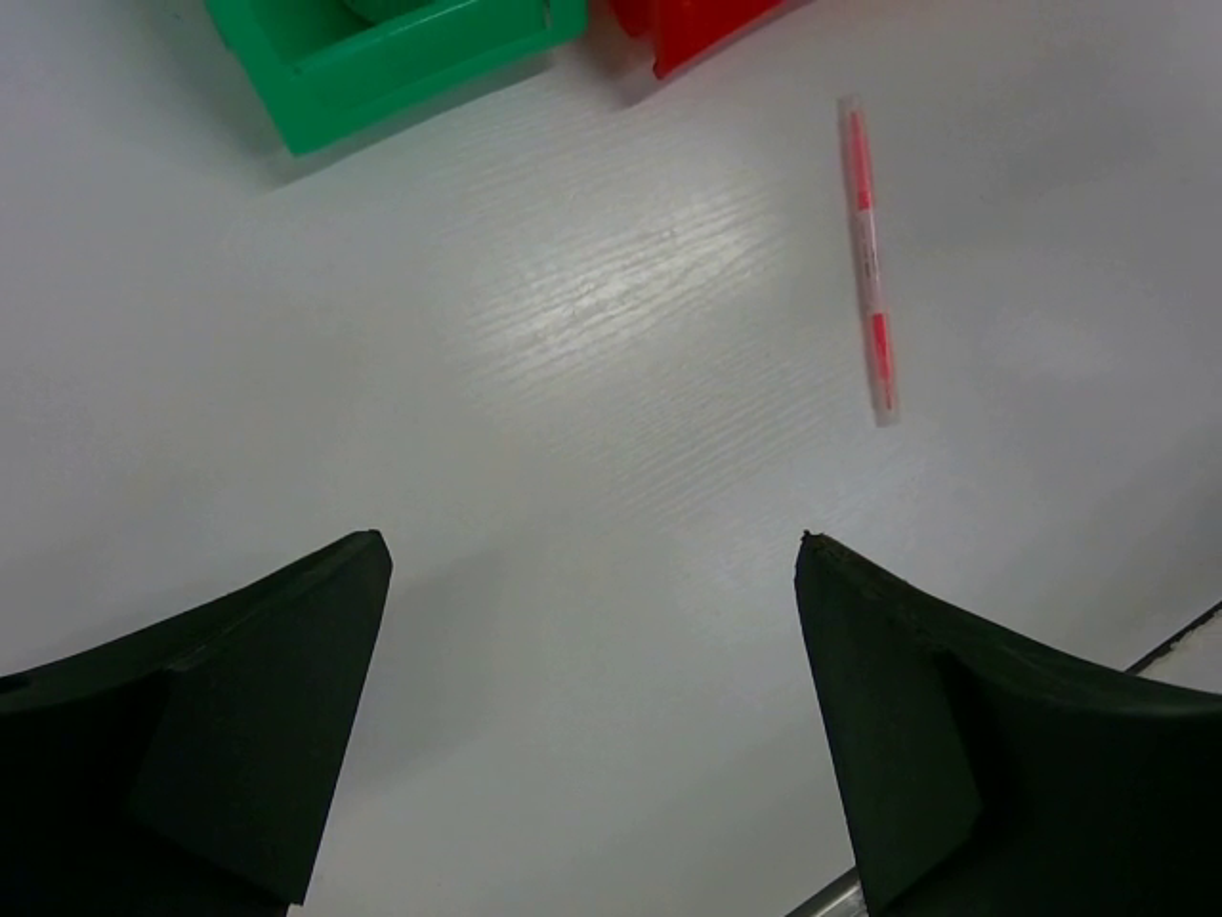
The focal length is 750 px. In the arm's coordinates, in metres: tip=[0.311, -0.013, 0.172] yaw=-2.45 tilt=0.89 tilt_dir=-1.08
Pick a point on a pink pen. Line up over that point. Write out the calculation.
Pink pen: pixel (860, 170)
Going straight down, the gripper lands at: (504, 502)
Offset right in the image: about 0.166 m
Offset up in the image: about 0.152 m
Image right, in the arm's axes = (cos(yaw), sin(yaw)) = (cos(-2.45), sin(-2.45)) = (-0.770, -0.638)
Image up, in the arm's axes = (-sin(yaw), cos(yaw)) = (0.638, -0.770)
Move = offset right * image right + offset up * image up = 0.166 * (-0.770, -0.638) + 0.152 * (0.638, -0.770) = (-0.031, -0.223) m
Goal = tip + move = (0.311, -0.013) + (-0.031, -0.223) = (0.280, -0.236) m
Distance to move = sqrt((-0.031)^2 + (-0.223)^2) = 0.225 m
Lined up already (within 0.02 m)? 0.225 >= 0.02, so no
